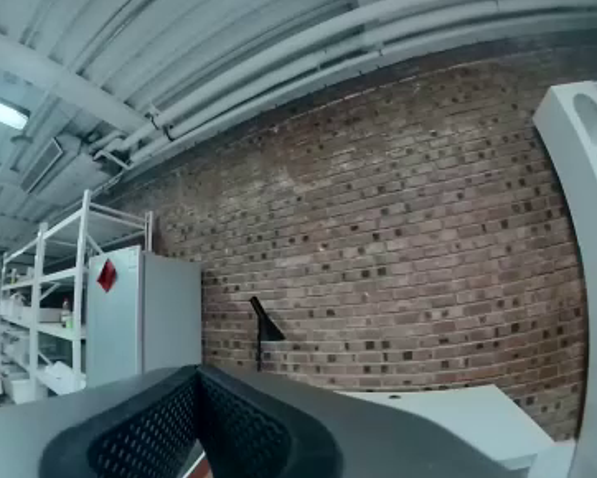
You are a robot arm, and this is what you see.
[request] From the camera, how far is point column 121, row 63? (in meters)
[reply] 1.20 m
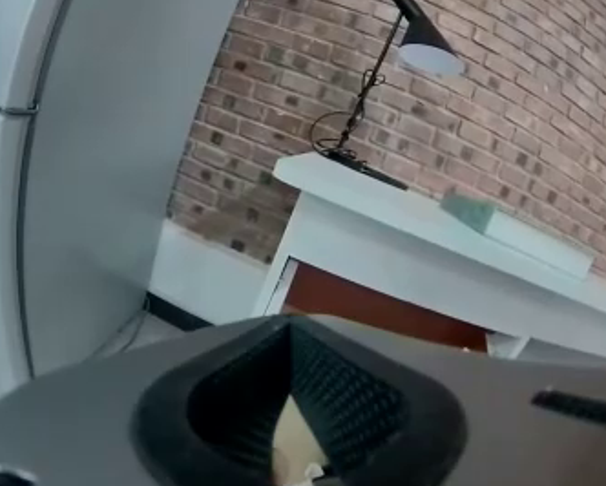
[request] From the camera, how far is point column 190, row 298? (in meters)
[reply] 0.90 m
